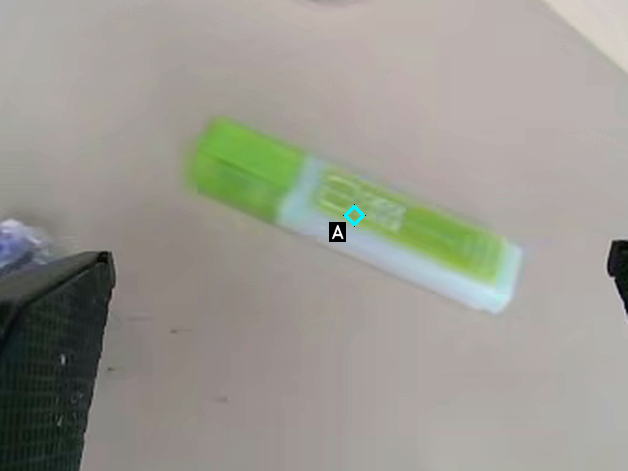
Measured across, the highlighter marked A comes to 1 in.
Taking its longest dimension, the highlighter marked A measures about 4 in.
